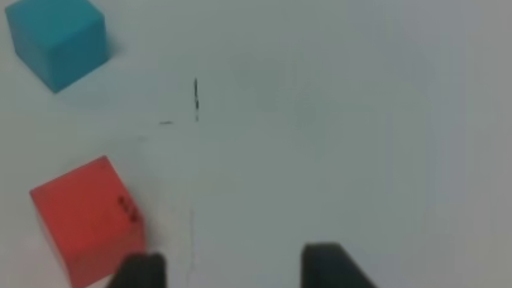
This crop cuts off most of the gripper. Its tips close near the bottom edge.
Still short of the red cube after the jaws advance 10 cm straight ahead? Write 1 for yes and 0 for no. 1
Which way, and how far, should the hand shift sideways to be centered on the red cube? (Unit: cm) left: 4.8
